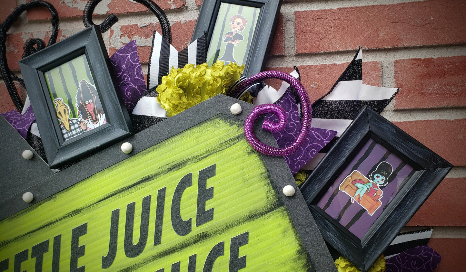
Pick the nearer of the black letter on sign at [204, 196] and the brick at [328, 76].
Answer:
It looks like the black letter on sign is nearer.
What would the black wooden picture frame at [45, 103] measure tip to tip? Measure in mm. Roughly is fine.
Answer:
125 mm or so.
Would the black wooden picture frame at [45, 103] make it through a 200 mm-wide passage?
Answer:
Yes.
Judging by the image, how wide do you think the purple coiled wire spiral is? Measure in mm. Roughly is fine.
Answer:
I'd estimate 79 mm.
